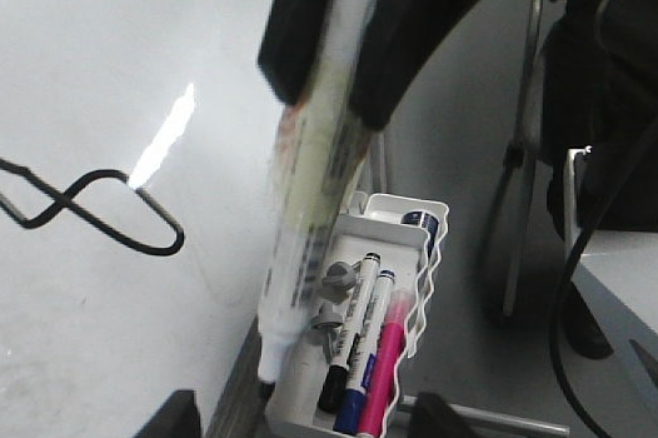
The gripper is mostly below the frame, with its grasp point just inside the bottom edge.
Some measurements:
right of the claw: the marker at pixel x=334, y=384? Yes.
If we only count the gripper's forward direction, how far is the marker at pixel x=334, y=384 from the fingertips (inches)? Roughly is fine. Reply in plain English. Looking down the gripper's axis, the fingertips are behind the marker at pixel x=334, y=384 by 11 inches.
